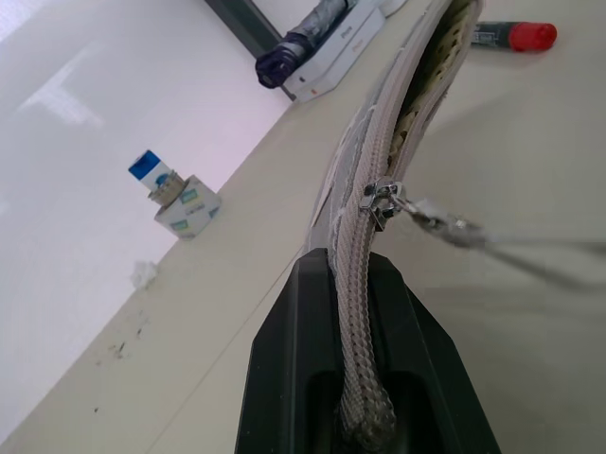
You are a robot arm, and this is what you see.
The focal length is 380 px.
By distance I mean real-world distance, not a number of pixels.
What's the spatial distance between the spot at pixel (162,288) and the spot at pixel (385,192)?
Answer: About 48.4 cm.
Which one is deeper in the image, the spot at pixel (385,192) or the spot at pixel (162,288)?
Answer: The spot at pixel (162,288).
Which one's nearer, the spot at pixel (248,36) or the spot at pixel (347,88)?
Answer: The spot at pixel (347,88).
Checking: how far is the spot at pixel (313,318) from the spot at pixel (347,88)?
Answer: About 50.2 cm.
